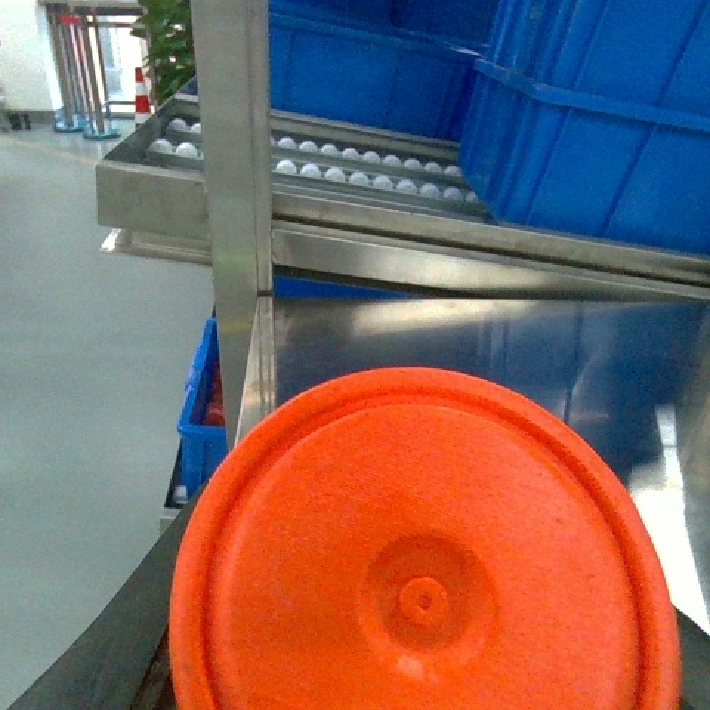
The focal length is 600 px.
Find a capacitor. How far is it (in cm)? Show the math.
Location: (423, 549)
Edges: (184, 539), (648, 539)
Size in the image = 648 − 184 = 464 px
Actual size ≈ 5.0 cm
Depth = focal length × actual size ÷ size in the image = 600 × 5.0 ÷ 464 = 6.5 cm
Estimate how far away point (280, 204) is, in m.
0.673
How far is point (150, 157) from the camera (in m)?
0.822
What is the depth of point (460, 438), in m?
0.065
